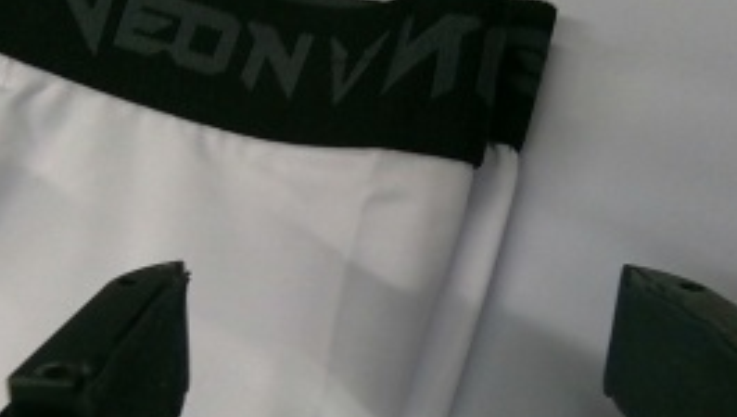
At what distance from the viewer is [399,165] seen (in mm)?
143

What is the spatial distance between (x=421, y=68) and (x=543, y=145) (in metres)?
0.032

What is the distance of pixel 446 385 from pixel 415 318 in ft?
0.051

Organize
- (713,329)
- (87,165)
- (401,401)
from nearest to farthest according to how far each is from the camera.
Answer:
(713,329)
(401,401)
(87,165)

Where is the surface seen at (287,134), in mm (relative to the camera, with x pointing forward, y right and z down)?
(152, -20, -18)

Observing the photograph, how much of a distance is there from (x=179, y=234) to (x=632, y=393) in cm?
11.4

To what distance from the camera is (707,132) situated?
12.9cm

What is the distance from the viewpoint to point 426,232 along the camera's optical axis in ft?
0.445

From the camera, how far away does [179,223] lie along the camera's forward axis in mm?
158

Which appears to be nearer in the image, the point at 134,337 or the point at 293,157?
the point at 134,337

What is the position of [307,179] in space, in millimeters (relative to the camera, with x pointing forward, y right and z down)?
(151, -15, -7)

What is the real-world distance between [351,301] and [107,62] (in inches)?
3.72

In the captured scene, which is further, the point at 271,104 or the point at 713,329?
the point at 271,104

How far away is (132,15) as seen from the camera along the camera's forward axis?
0.161m

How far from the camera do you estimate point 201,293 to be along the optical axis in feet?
0.486

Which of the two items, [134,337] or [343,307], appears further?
[343,307]

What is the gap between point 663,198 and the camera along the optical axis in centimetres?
12.5

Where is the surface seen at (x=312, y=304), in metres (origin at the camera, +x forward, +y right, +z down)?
(0.139, -0.013, 0.022)

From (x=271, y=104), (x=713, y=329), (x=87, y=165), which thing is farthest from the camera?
(x=87, y=165)

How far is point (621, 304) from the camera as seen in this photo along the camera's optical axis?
8.9 cm

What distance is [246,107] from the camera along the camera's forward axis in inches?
6.16

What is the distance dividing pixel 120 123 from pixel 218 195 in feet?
0.142
